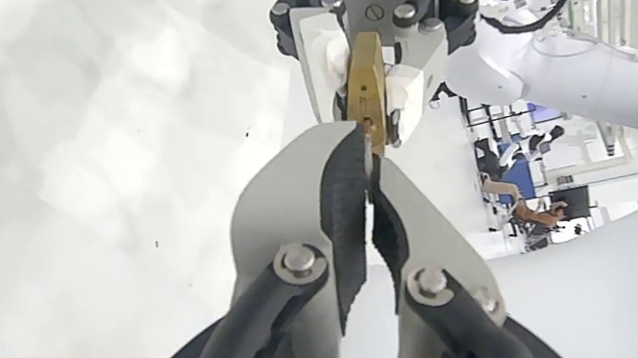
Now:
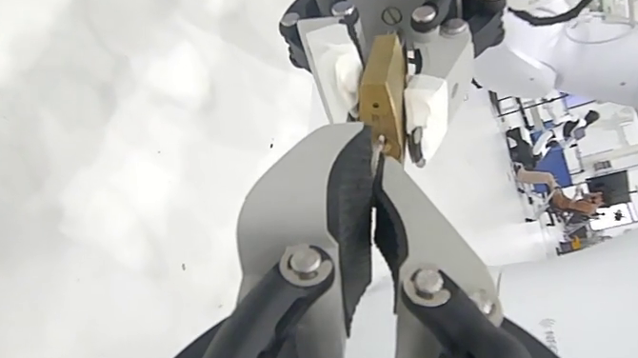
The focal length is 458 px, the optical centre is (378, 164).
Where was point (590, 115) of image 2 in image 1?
[556, 130]
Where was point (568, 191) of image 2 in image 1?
[531, 203]
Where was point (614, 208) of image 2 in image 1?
[574, 222]
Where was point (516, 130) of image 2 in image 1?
[484, 141]
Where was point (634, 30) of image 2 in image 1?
[597, 47]
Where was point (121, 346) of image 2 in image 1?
[95, 314]
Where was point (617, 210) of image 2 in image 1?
[577, 224]
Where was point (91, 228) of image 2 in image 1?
[70, 198]
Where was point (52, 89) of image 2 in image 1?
[39, 61]
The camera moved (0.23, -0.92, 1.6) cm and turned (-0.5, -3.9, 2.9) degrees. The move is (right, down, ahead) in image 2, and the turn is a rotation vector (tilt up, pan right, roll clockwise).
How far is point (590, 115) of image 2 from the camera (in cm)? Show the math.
Match in image 1: (556, 130)
Lens distortion: small
With the camera's turn undone = (556, 130) rotated by (0.5, 3.9, -2.9) degrees = (591, 115)
Parallax in x = 591 − 590 = 1 px, too small to triangulate
Depth ≈ 584.2 cm
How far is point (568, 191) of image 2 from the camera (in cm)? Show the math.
Match in image 1: (531, 203)
Lens distortion: small
With the camera's turn undone = (531, 203) rotated by (0.5, 3.9, -2.9) degrees = (568, 191)
Parallax in x = 568 − 568 = 0 px, too small to triangulate
Depth ≈ 553.7 cm
